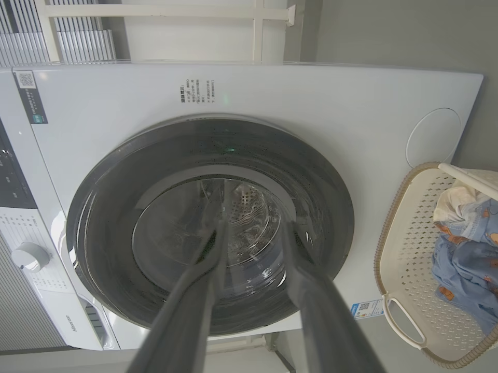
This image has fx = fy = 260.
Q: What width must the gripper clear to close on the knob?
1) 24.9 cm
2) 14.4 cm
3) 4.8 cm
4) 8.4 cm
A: 3) 4.8 cm
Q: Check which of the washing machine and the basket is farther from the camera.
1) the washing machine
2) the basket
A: 2) the basket
